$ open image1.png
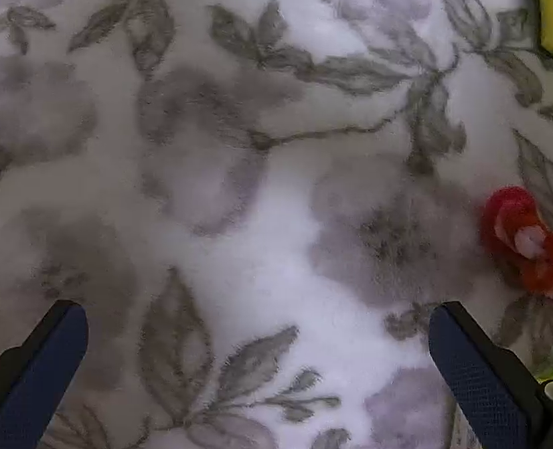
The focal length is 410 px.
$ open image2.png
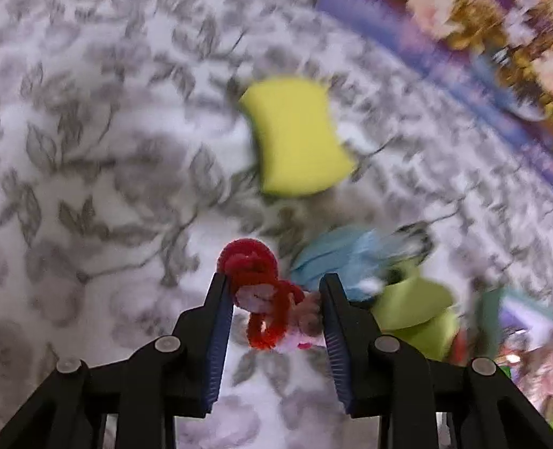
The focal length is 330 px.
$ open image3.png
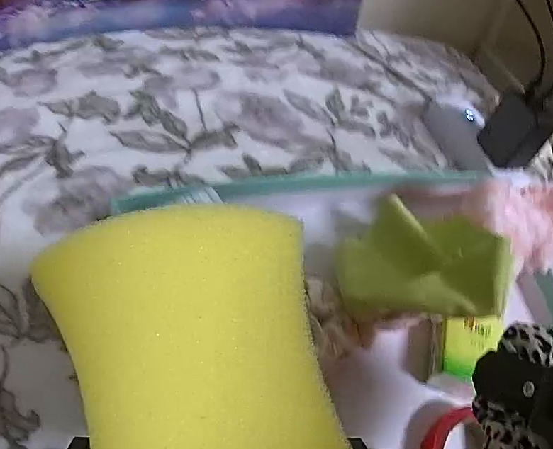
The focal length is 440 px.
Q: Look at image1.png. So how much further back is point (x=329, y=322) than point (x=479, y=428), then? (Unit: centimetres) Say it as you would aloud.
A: six centimetres
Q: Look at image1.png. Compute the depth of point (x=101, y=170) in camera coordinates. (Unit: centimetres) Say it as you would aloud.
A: fourteen centimetres
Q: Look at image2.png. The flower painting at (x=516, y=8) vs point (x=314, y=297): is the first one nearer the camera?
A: no
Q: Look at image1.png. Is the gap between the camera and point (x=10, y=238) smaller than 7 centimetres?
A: no
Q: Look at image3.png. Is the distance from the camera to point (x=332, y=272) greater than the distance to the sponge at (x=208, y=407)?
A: yes
